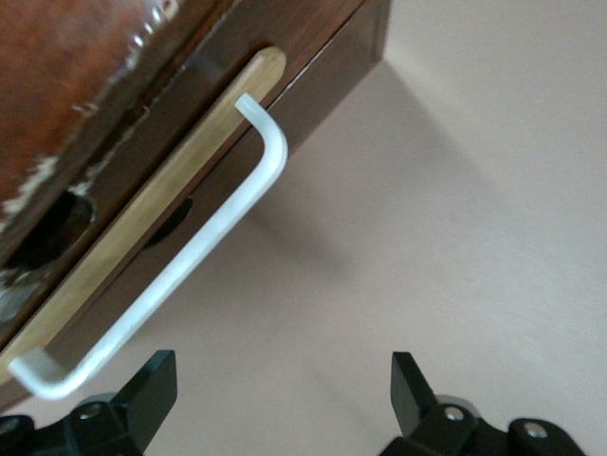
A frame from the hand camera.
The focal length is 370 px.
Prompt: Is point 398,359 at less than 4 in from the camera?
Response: no

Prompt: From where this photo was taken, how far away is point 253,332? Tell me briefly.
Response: From the lens, point 253,332 is about 12.4 in away.

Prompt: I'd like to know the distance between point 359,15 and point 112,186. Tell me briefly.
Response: Between point 359,15 and point 112,186, the distance is 5.7 in.

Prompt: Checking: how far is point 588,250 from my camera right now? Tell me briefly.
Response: The z-distance from the camera to point 588,250 is 10.6 in.

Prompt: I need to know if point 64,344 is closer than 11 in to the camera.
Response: yes

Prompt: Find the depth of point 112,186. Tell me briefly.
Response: Point 112,186 sits 5.0 in from the camera.

